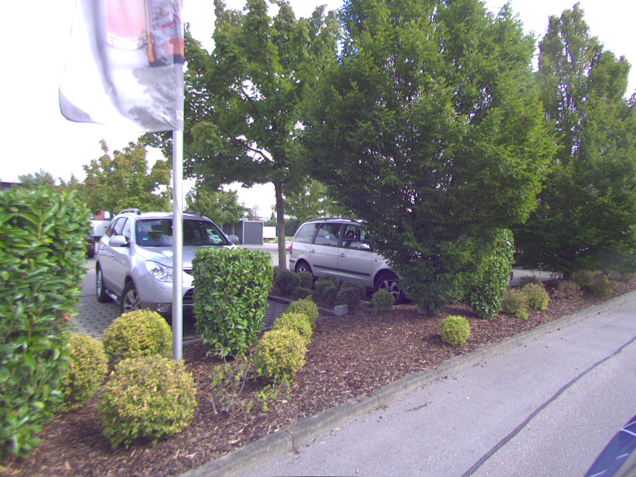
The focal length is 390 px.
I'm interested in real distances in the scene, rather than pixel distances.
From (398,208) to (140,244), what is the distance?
467 cm

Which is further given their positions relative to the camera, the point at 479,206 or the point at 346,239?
the point at 346,239

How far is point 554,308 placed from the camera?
290 inches

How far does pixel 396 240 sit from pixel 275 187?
14.1ft

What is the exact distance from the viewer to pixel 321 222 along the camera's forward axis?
32.3 ft

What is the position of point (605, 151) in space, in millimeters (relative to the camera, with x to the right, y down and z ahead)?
(6215, -1805, 8547)

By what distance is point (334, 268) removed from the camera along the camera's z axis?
30.1ft

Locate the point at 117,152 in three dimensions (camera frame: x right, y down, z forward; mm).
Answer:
(-9351, -3875, 18371)

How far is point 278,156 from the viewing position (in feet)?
33.6

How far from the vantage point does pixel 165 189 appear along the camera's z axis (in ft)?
59.1

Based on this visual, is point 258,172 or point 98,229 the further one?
point 258,172

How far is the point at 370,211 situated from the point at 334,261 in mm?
3621

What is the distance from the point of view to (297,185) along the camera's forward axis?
8241 millimetres

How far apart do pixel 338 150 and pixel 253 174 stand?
2.91 m

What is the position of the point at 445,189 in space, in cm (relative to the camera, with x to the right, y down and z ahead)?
(153, -56, 472)

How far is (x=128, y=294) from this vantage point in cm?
562

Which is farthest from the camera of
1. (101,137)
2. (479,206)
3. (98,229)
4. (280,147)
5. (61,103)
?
(101,137)

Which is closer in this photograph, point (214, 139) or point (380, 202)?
point (380, 202)

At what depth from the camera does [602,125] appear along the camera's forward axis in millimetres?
8474

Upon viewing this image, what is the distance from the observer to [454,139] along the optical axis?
442 cm

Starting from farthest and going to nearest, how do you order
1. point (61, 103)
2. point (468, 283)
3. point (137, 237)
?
point (137, 237), point (468, 283), point (61, 103)

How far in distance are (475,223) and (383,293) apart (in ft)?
6.62

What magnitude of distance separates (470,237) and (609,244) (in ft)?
20.0
